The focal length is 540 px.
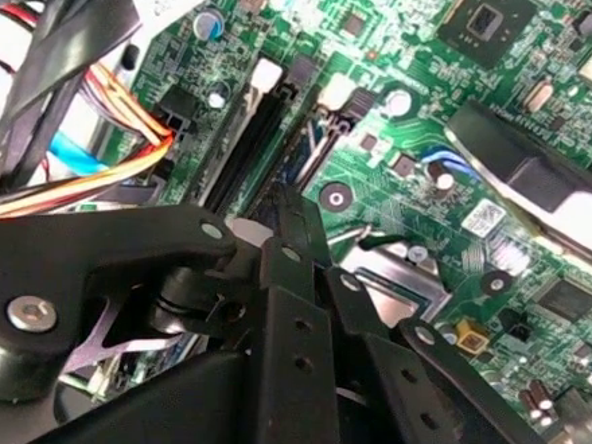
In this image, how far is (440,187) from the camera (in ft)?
0.60

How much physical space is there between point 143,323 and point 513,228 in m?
0.15

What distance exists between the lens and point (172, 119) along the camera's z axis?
0.519ft

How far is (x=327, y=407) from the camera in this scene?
0.08 metres

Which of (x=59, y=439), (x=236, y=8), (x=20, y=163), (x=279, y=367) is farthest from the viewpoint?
(x=236, y=8)

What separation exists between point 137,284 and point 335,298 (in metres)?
0.04

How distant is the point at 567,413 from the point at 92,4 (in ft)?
0.82

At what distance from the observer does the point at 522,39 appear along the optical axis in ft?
0.57

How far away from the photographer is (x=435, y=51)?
17.3 cm

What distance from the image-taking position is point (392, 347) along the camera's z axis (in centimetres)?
10.5

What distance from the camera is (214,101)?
0.17 meters

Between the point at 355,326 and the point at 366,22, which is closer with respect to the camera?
the point at 355,326

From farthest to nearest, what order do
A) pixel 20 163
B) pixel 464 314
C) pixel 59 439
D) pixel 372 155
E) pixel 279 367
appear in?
pixel 464 314, pixel 372 155, pixel 20 163, pixel 279 367, pixel 59 439

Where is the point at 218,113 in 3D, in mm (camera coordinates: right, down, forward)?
(-26, -36, 177)

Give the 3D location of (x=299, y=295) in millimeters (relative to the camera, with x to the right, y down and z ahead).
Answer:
(1, 15, 112)

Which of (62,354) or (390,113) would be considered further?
(390,113)

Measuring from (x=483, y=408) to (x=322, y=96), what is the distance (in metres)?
0.10

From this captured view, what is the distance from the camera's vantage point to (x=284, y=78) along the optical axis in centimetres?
15.6

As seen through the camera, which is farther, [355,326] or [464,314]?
[464,314]

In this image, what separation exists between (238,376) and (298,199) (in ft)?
0.29

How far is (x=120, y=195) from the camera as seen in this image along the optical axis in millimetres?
152

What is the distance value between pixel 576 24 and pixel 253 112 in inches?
3.92

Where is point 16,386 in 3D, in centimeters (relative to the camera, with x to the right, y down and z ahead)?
(-3.7, 2.2, 6.7)
